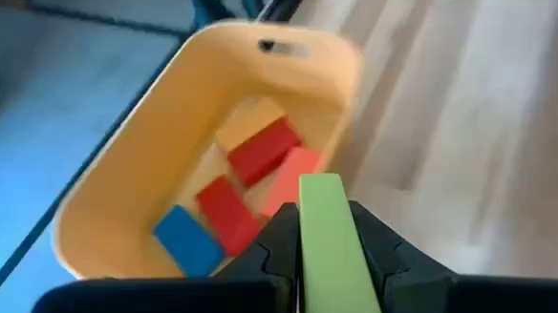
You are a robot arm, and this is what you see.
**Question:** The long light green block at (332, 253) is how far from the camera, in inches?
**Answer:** 2.9 in

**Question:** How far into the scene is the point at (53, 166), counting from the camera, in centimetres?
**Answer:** 169.1 cm

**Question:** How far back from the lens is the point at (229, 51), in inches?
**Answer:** 10.4 in

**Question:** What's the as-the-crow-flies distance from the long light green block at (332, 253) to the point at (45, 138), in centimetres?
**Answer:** 221.8 cm

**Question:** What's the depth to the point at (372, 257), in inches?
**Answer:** 2.7 in

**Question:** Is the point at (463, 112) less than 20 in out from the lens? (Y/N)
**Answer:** Y

